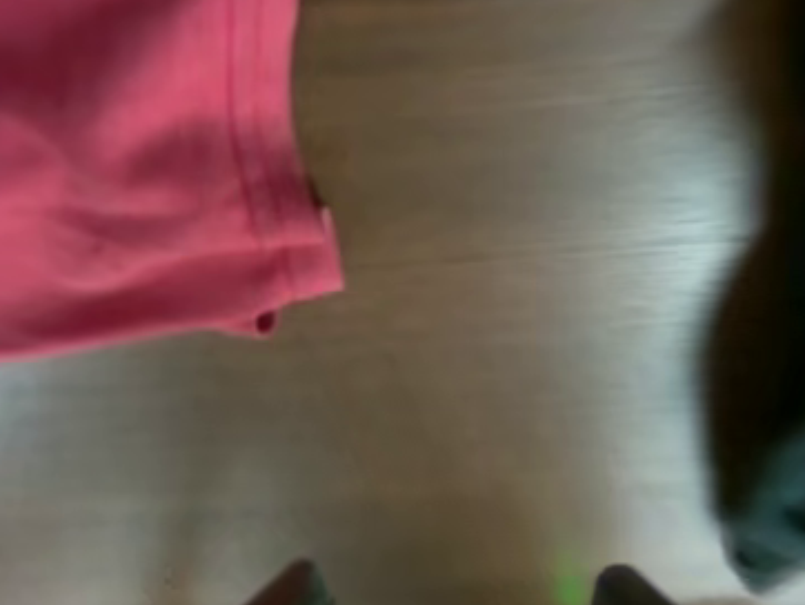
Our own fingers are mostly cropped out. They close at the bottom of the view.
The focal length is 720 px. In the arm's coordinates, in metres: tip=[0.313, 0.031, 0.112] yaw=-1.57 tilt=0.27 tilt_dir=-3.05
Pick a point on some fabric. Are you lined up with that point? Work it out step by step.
Fabric: at (32, 194)
Spot straight below the gripper: (449, 164)
Error right in the image: about -0.112 m
Error up in the image: about -0.007 m
Image right, in the arm's axes = (cos(yaw), sin(yaw)) = (cos(-1.57), sin(-1.57)) = (0.001, -1.000)
Image up, in the arm's axes = (-sin(yaw), cos(yaw)) = (1.000, 0.001)
Move = error right * image right + error up * image up = -0.112 * (0.001, -1.000) + (-0.007) * (1.000, 0.001) = (-0.007, 0.112) m
New position = tip + move = (0.313, 0.031) + (-0.007, 0.112) = (0.306, 0.143) m
Length of the move = sqrt((-0.007)^2 + 0.112^2) = 0.112 m
Lined up (within 0.02 m)? 0.112 >= 0.02, so no
